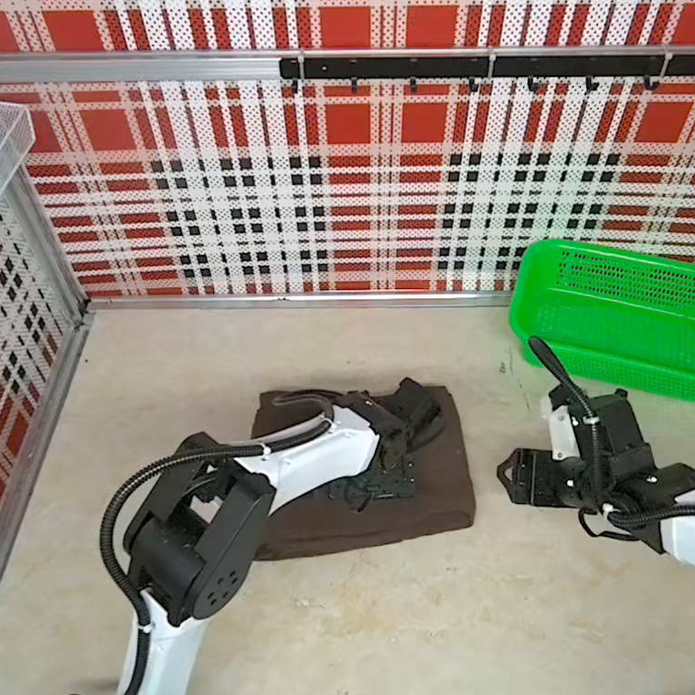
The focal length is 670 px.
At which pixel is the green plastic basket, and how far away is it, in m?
(663, 324), 1.195 m
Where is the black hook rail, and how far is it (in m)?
(411, 68), 0.908 m
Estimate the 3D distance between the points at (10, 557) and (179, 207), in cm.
60.5
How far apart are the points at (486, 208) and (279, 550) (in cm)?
67.1
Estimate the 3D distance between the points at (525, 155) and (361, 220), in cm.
29.6
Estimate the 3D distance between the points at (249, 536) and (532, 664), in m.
0.49
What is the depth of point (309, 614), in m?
0.88
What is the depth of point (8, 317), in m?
1.08
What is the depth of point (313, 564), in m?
0.92
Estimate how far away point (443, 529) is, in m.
0.92
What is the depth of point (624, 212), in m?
1.16
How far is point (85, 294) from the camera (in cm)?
129.3
